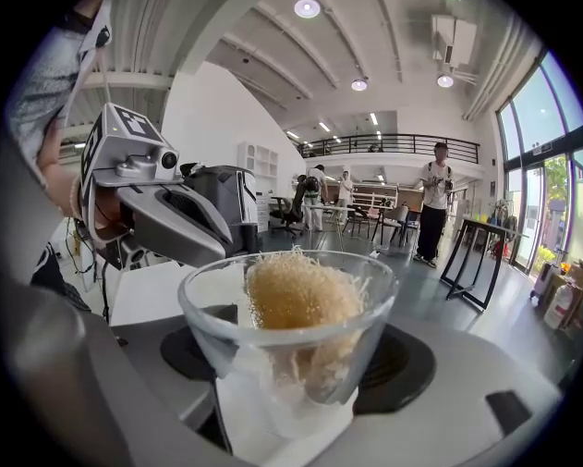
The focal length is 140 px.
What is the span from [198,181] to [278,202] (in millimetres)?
1297

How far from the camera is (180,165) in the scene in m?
1.75

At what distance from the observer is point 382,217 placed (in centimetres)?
218.0

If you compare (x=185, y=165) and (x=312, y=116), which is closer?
(x=185, y=165)

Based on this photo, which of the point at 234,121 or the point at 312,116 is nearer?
the point at 234,121

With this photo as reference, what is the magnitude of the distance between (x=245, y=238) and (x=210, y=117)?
3.00m

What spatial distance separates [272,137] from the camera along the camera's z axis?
3.13 m

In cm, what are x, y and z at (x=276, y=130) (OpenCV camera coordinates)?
(-38.9, -269.4, 319.5)

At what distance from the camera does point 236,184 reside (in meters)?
1.43

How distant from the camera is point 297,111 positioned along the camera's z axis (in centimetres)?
572.6

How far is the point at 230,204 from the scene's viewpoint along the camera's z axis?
1.42 meters

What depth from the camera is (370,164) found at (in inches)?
179.73

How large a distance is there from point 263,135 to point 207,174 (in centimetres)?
242.5

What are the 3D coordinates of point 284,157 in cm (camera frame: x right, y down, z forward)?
(-20.4, -208.5, 357.6)

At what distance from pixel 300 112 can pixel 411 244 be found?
7319mm

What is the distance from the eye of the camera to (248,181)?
1551 millimetres

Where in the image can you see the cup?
[351, 321]

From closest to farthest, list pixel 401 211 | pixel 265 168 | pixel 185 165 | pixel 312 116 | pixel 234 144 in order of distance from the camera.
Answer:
pixel 185 165 < pixel 401 211 < pixel 234 144 < pixel 265 168 < pixel 312 116
